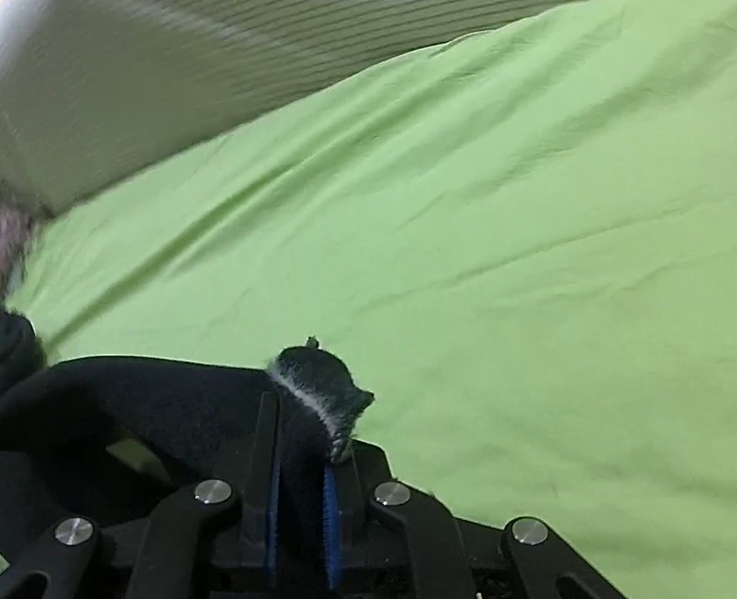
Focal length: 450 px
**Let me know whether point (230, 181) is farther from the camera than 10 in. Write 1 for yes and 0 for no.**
1

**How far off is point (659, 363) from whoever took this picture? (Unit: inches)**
6.4 in.

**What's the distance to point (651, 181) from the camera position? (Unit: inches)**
8.2 in.

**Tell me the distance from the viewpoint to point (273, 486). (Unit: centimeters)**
8.2 cm.

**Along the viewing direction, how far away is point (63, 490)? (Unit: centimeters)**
20.8 cm.

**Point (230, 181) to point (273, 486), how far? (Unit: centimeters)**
36.7 cm.

